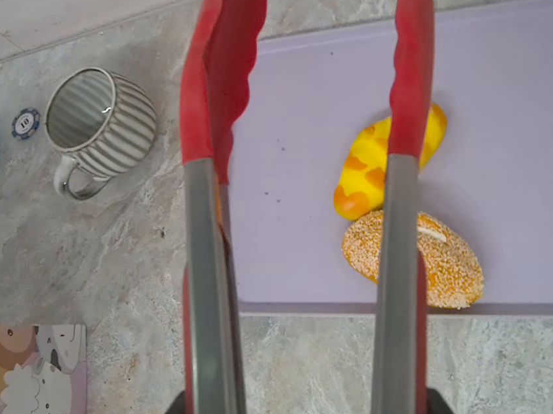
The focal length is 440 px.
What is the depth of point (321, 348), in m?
0.378
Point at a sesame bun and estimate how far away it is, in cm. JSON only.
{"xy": [453, 270], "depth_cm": 32.7}
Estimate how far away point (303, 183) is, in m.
0.428
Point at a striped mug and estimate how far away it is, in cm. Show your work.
Pixel: (90, 101)
Edge pixels: (59, 86), (123, 172)
Size in the image = √((123 − 59)² + (172 − 86)²) = 107 px
Physical size ≈ 10.7 cm
Distance from the camera = focal length × physical size ÷ size in the image = 440 × 10.7 ÷ 107 = 44.0 cm
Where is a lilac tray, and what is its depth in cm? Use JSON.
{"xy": [545, 177], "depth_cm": 37.2}
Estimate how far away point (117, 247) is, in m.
0.462
